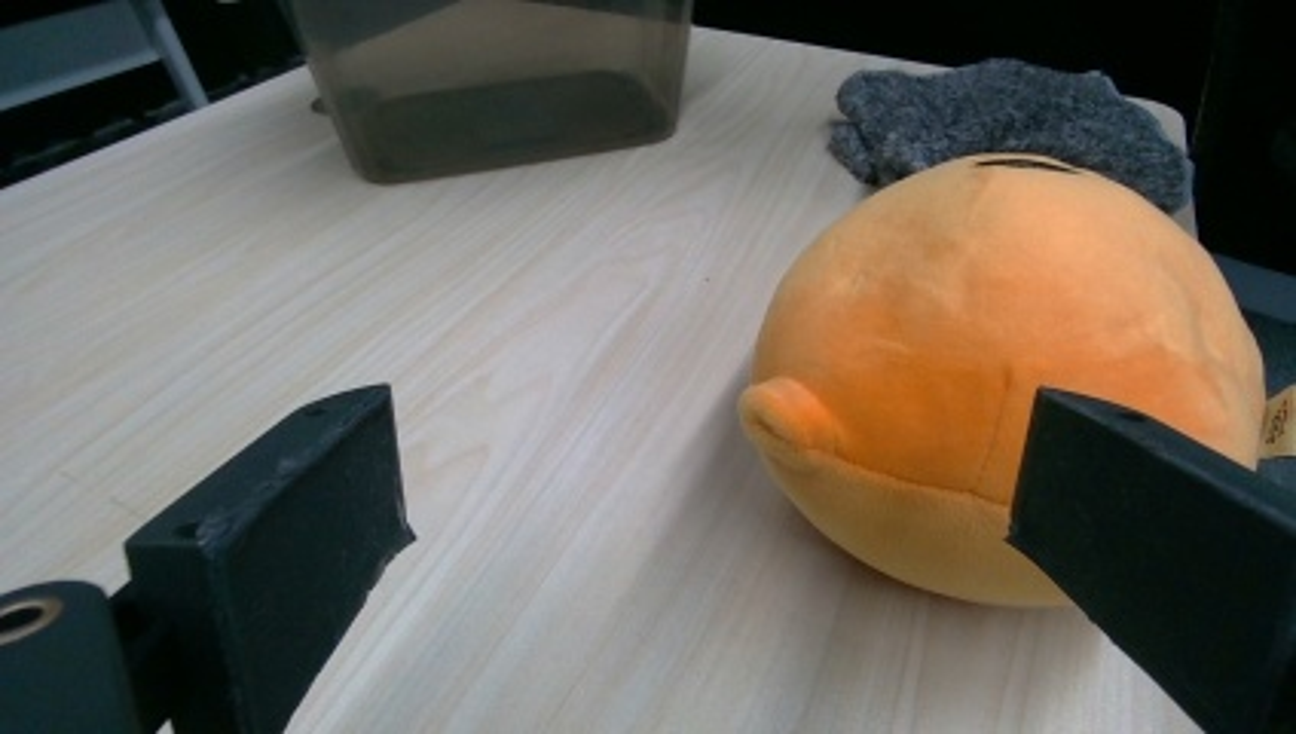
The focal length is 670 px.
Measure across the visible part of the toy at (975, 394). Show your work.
Actual span ~ 12.1 cm
Opposite edges: (811, 518), (1187, 235)
Apparent span = sqrt((1187 - 811)**2 + (518 - 235)**2) = 471 px
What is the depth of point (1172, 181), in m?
0.329
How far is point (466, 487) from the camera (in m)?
0.227
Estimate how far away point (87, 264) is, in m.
0.323
